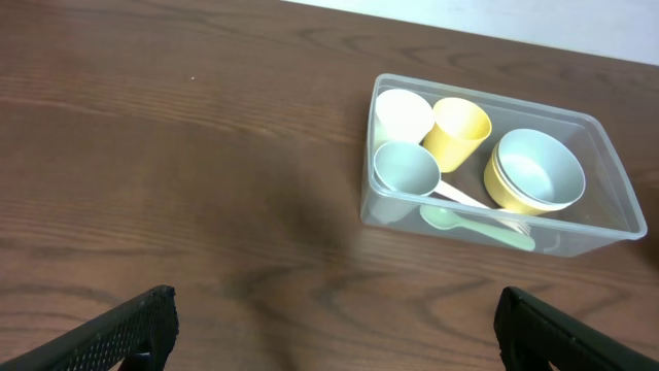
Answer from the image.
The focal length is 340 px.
Is the container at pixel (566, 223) leftward or rightward of the gripper?

Right

which way to nudge the arm for the spoon at pixel (438, 216), left or right

Right

Guess how far the container is from the lens. A rough figure will do.

352 millimetres

How far must the jaws travel forward to reach the level of the spoon at pixel (438, 216)? A rough figure will do.

251 millimetres

